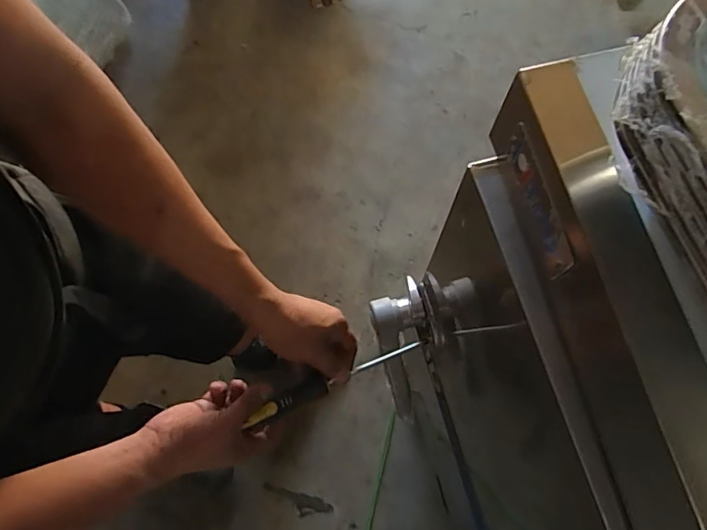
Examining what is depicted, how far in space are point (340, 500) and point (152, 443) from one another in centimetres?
91.6

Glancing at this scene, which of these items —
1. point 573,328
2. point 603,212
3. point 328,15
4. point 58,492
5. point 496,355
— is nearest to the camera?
point 603,212

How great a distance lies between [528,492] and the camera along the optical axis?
48.47 inches

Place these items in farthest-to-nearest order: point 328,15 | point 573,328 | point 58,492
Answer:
point 328,15 → point 58,492 → point 573,328

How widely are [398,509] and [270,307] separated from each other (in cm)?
96.5

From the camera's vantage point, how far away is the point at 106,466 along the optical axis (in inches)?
16.79

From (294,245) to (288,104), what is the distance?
487 mm

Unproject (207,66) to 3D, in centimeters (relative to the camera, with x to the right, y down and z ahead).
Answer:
(-47.6, -64.7, 159.1)

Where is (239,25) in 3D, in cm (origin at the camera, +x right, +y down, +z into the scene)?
(-38.0, -79.6, 162.8)

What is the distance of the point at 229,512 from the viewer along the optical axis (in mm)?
1243

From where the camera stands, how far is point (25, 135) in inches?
12.99

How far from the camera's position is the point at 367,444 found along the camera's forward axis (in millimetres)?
1272

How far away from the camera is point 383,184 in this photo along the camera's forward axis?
58.23 inches

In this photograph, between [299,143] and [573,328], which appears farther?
[299,143]

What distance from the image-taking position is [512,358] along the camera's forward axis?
1.44 m

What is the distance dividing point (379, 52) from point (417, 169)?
1.446 feet

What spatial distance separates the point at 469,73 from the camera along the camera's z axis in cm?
159.1

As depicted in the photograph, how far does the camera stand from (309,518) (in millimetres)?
1236

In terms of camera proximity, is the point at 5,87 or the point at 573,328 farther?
the point at 5,87

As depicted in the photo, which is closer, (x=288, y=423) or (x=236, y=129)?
(x=288, y=423)

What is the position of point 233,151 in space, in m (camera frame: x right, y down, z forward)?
(-0.370, -0.350, 1.506)

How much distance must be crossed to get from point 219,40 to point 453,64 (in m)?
0.78

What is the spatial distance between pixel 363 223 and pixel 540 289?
115.3 cm
